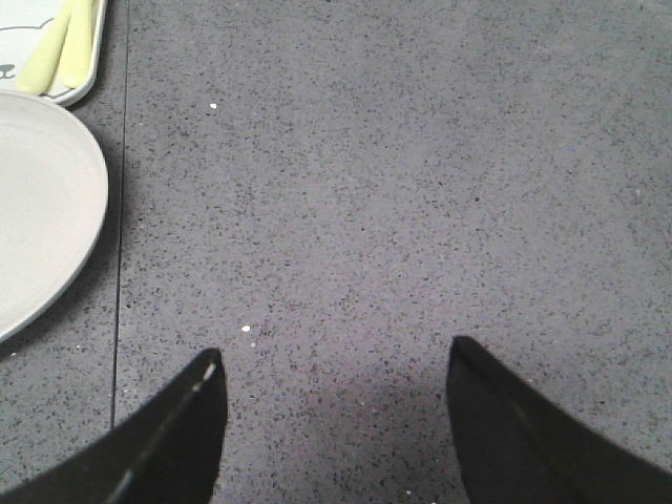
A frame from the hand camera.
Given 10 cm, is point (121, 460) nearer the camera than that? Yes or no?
yes
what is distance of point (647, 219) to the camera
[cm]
about 35.0 cm
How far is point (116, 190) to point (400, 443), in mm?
about 239 mm
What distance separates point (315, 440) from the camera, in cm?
about 27.3 cm
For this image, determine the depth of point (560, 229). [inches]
about 13.5 in
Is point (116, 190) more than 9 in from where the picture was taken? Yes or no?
yes
